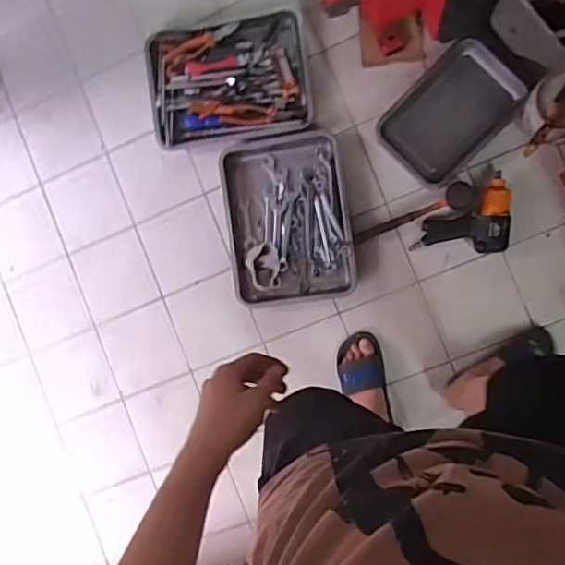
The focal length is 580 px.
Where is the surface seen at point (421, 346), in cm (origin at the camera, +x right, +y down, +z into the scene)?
(33.2, 15.3, 138.2)

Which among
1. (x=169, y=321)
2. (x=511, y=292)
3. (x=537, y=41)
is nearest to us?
(x=537, y=41)

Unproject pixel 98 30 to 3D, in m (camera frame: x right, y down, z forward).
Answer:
(-0.474, -0.649, 1.507)

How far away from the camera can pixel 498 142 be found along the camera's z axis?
1.315 metres

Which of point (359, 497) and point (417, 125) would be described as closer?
point (359, 497)

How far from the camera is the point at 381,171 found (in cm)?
136.5

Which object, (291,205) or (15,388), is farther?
(15,388)

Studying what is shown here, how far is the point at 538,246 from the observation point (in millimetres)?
1312

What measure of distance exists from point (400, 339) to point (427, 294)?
0.416ft

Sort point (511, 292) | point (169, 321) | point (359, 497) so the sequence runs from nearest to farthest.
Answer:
point (359, 497), point (511, 292), point (169, 321)

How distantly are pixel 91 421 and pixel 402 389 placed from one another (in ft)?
2.618

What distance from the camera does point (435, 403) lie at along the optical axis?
137.8 centimetres

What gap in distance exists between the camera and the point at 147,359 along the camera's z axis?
4.891 ft

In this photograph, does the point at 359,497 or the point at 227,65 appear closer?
the point at 359,497

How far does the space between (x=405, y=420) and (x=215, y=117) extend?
867 mm

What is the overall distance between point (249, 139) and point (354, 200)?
300mm

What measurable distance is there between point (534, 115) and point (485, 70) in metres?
0.177

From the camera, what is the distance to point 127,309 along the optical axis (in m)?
1.497

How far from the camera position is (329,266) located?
1.396 m

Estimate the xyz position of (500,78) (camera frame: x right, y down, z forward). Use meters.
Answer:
(0.489, -0.458, 1.314)

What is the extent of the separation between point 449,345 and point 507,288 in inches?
7.30

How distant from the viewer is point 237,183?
143.0 cm

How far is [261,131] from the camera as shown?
4.658ft
